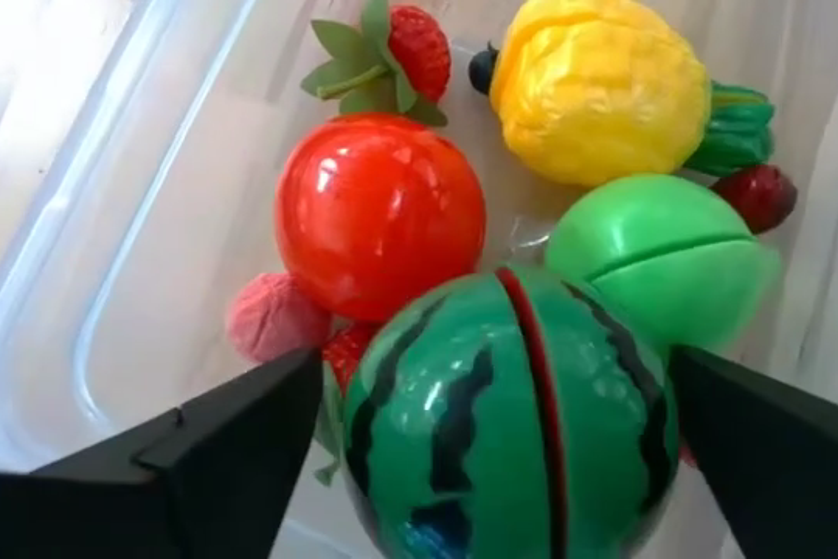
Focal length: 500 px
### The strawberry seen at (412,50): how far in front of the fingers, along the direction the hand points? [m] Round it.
0.06 m

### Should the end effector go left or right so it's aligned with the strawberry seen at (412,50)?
left

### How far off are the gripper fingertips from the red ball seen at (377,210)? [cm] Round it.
5 cm

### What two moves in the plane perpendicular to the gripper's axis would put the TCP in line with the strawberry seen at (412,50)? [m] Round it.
0.02 m left, 0.07 m up

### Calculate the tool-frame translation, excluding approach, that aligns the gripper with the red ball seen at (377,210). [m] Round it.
0.03 m left, 0.03 m up

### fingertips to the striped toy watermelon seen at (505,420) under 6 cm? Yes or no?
yes

